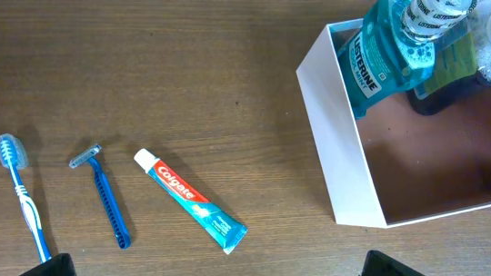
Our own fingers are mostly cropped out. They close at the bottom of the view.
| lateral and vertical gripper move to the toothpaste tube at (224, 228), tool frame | right: 0.3 centimeters, down: 12.8 centimeters |
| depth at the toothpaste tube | 31.5 centimeters |
